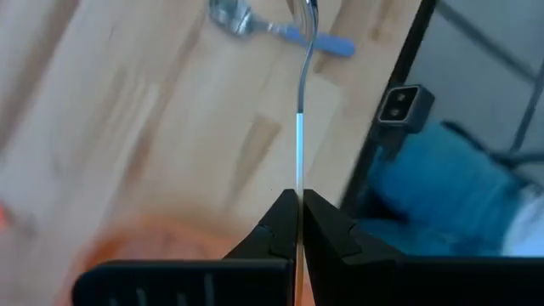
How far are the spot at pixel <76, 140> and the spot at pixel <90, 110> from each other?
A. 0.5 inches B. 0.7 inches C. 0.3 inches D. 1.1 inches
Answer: D
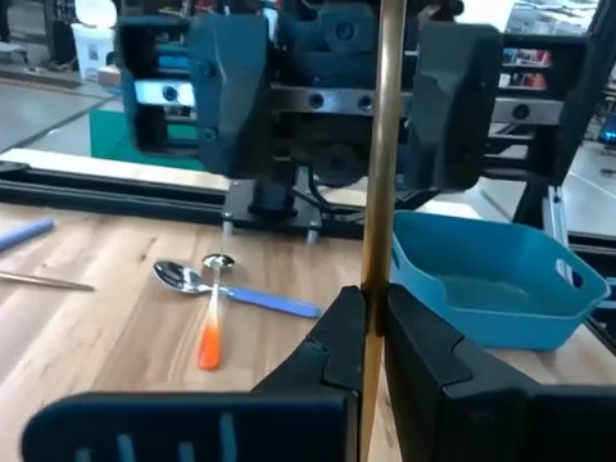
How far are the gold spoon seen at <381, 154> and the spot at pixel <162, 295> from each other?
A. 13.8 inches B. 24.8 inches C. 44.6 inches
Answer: A
